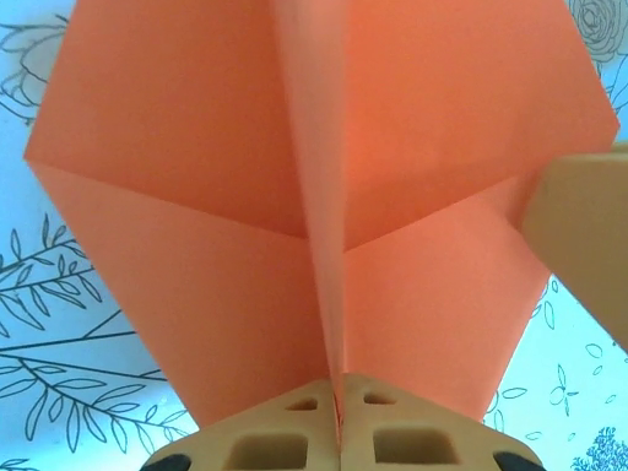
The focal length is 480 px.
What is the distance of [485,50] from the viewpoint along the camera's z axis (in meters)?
0.082

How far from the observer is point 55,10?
0.278 feet

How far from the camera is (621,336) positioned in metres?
0.068

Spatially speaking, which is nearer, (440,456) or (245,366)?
(440,456)

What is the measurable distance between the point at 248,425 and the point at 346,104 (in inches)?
2.13

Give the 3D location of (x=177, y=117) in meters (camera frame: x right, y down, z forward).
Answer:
(-0.023, -0.020, 0.081)

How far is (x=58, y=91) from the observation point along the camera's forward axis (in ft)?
0.264

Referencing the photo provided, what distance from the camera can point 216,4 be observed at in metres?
0.078

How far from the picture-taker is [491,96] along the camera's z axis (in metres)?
0.084

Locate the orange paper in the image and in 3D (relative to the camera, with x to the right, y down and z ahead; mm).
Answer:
(312,111), at (0, -21, 82)

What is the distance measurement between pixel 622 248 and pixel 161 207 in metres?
0.073

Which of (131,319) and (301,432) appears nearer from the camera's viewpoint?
(301,432)

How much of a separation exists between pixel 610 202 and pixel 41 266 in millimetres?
97

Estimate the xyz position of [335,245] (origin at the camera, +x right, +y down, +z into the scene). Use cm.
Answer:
(0.4, 0.2, 8.8)

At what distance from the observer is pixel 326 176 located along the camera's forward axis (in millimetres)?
85

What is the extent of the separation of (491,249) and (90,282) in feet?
0.252

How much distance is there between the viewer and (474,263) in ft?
0.297

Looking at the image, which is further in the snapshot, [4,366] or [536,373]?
[536,373]
